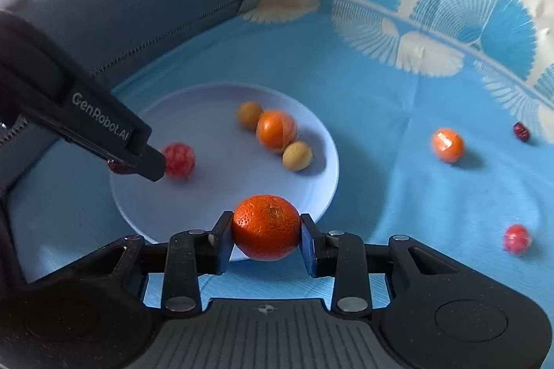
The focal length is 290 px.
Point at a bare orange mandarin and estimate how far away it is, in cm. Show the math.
Pixel: (266, 227)
Endpoints: (266, 194), (266, 261)
Apparent size = 261 − 194 = 67 px
True size ≈ 3.0 cm
Distance = focal length × true size / apparent size = 290 × 3.0 / 67 = 13.0 cm
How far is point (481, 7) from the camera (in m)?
0.38
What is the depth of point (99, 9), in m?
0.28
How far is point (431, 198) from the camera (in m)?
0.25
